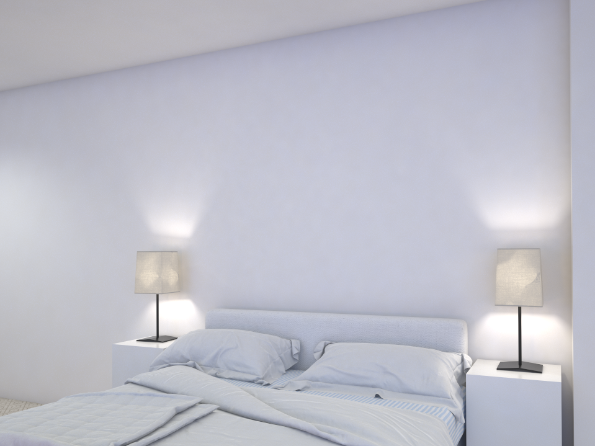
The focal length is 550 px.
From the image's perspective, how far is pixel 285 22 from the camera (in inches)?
127

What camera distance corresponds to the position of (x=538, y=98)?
2.82 meters

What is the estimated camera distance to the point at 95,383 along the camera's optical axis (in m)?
4.02

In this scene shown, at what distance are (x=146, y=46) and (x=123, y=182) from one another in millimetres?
965

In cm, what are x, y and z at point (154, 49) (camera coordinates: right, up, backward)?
(-94, 113, -367)

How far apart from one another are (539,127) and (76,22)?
2636 millimetres

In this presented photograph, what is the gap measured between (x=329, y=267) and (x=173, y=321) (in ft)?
3.98

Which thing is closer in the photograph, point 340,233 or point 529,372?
point 529,372

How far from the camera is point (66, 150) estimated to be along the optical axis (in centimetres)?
424

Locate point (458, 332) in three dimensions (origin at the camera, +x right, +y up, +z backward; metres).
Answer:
(0.82, -0.56, -2.76)

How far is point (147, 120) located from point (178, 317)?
1404 millimetres

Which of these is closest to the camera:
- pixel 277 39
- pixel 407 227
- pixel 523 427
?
pixel 523 427

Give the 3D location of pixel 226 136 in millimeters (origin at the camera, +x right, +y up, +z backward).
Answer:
(-465, 565, -3626)

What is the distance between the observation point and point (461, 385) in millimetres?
2743

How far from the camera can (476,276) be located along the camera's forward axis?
2900 millimetres

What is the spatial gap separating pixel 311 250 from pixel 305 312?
1.27 ft

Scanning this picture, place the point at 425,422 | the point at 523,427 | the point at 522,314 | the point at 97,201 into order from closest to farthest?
the point at 425,422 → the point at 523,427 → the point at 522,314 → the point at 97,201

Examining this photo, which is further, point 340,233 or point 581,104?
point 340,233

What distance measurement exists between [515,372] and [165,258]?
217 cm

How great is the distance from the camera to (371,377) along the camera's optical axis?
2.57m

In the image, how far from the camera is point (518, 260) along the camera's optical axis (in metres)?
2.57

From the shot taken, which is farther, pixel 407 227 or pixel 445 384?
pixel 407 227

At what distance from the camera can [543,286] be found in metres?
2.76
